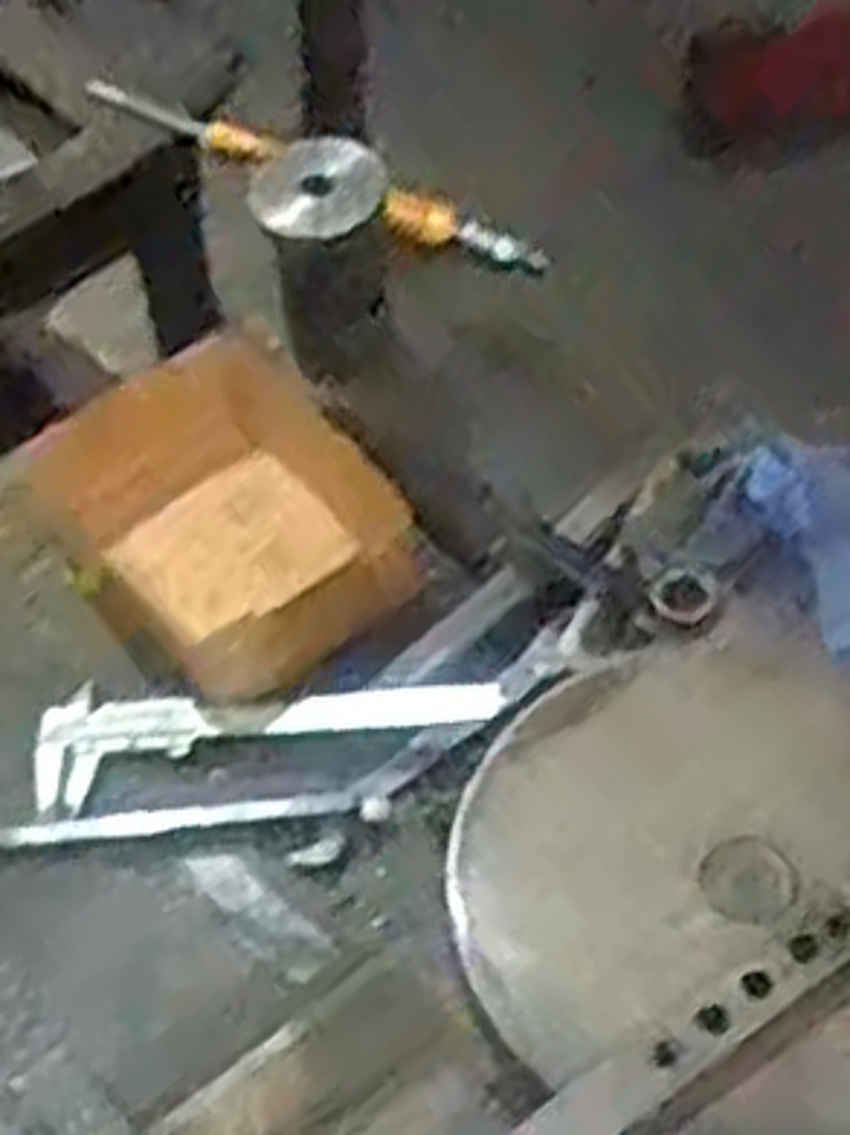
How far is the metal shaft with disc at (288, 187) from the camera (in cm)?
87.8
